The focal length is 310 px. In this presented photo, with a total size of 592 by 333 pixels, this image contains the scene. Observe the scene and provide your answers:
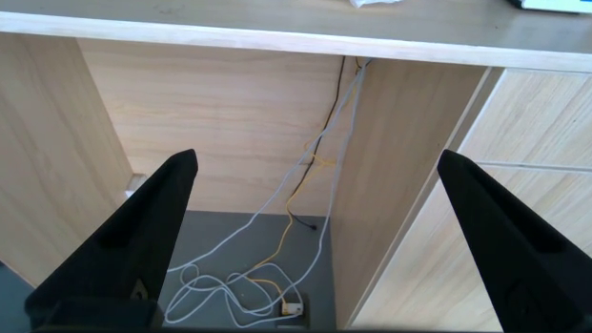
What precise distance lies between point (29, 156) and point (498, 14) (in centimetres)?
93.0

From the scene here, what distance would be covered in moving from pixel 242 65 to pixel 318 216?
2.345 feet

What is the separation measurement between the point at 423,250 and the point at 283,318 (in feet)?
2.223

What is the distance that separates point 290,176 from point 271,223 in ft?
0.824

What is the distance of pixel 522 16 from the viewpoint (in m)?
0.314

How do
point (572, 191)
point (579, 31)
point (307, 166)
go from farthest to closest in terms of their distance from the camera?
point (307, 166) > point (572, 191) > point (579, 31)

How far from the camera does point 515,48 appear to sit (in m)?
0.231

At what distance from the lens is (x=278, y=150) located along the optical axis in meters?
1.095

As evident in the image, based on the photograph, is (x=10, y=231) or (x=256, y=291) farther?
(x=256, y=291)

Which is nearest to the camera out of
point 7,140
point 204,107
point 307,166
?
point 7,140

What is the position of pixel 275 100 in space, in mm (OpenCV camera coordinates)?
(-60, -198, 960)

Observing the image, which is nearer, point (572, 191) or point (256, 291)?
point (572, 191)

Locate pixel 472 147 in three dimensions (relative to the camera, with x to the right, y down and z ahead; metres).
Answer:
(0.235, -0.025, 0.419)

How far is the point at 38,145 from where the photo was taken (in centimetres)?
74.9

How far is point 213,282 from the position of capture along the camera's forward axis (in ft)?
3.797

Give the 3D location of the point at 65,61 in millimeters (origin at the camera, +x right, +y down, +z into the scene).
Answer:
(-589, -268, 811)

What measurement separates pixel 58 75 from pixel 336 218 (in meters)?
0.939

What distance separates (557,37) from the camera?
26.8 cm

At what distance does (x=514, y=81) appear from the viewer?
1.141 ft

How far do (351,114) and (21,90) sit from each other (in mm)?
806

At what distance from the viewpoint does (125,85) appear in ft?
3.066

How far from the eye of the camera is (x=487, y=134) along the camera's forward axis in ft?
1.319

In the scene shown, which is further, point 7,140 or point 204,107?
point 204,107
